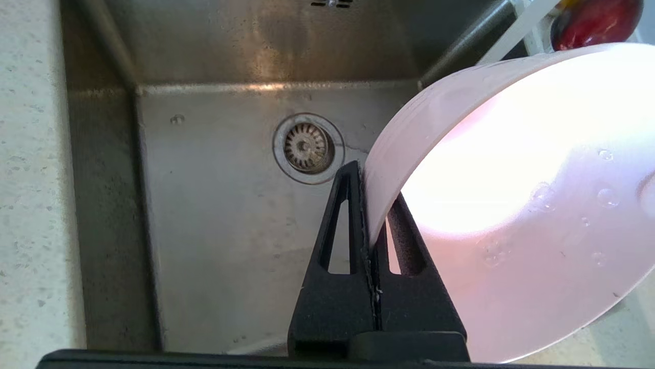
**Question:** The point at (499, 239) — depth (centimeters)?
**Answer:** 19.0 cm

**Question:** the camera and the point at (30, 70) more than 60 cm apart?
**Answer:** No

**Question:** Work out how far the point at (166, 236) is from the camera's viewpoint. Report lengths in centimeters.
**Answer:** 43.7 cm

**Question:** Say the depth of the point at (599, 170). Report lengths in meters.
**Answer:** 0.163 m

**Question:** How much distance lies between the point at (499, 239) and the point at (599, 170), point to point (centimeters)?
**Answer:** 5.9 cm

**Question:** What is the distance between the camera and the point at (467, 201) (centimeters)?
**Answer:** 18.2 cm

